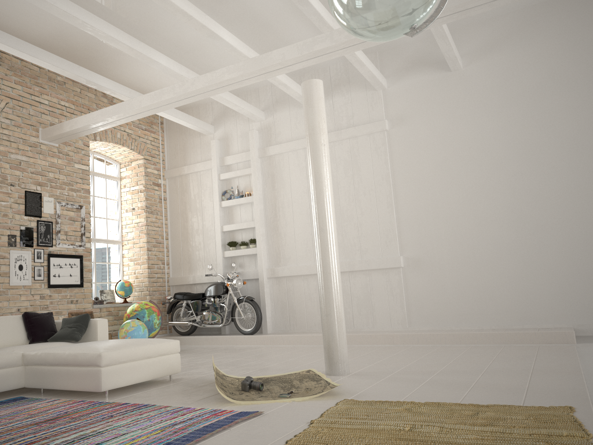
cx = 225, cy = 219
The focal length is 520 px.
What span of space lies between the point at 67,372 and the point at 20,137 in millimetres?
4484

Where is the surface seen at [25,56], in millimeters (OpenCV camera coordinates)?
(-2609, -2134, 6748)

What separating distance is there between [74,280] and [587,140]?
779 centimetres

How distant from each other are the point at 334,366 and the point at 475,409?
6.05 feet

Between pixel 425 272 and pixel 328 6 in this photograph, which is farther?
pixel 425 272

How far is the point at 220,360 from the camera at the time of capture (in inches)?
275

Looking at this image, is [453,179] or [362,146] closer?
[453,179]

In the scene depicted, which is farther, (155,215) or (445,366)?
(155,215)

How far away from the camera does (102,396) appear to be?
4753mm

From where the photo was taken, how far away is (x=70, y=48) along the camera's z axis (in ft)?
26.2

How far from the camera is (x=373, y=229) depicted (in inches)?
332

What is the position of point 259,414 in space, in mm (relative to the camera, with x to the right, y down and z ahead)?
(241, 1366, 3623)

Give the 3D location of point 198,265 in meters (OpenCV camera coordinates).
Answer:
(-0.54, 0.90, 10.24)

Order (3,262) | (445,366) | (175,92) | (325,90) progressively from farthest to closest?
(325,90) → (3,262) → (175,92) → (445,366)

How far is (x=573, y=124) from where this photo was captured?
7100 mm

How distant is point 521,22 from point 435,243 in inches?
136

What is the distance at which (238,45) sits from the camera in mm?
6912

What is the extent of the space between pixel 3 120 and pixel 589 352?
822 centimetres

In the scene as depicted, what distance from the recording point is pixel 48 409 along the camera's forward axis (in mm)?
4217

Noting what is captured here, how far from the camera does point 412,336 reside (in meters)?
7.41

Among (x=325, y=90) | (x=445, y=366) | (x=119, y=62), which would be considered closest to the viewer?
(x=445, y=366)

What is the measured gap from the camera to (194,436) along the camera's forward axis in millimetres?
3133

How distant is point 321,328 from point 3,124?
19.7 feet
